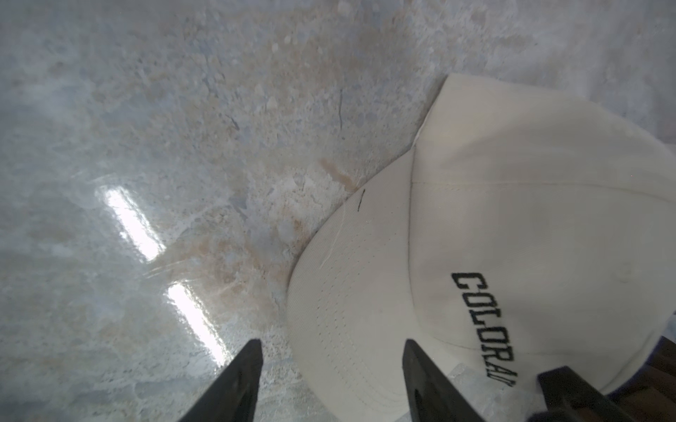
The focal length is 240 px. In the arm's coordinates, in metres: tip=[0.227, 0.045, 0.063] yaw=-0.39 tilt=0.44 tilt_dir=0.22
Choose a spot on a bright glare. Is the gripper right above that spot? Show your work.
Bright glare: at (139, 232)
Where the gripper would land: (302, 285)
Gap right in the picture ≈ -0.076 m
Gap up in the picture ≈ 0.039 m
Picture right, in the arm's axes = (cos(yaw), sin(yaw)) = (cos(-0.39), sin(-0.39)) = (0.925, -0.380)
Picture up, in the arm's axes = (-sin(yaw), cos(yaw)) = (0.380, 0.925)
Move = gap right × picture right + gap up × picture up = -0.076 × (0.925, -0.380) + 0.039 × (0.380, 0.925) = (-0.055, 0.065) m
New position = tip + move = (0.227, 0.045) + (-0.055, 0.065) = (0.172, 0.110) m
Distance to move = √((-0.055)² + 0.065²) = 0.085 m
Lined up (within 0.02 m)? 0.085 ≥ 0.02, so no
